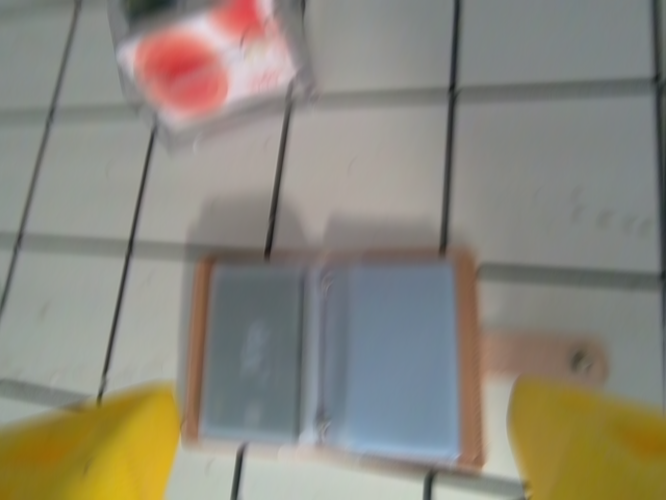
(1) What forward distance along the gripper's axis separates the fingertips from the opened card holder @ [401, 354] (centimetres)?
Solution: About 9.1 centimeters, forward only.
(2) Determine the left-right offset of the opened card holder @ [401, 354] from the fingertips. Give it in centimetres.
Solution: 3.1 centimeters right or so.
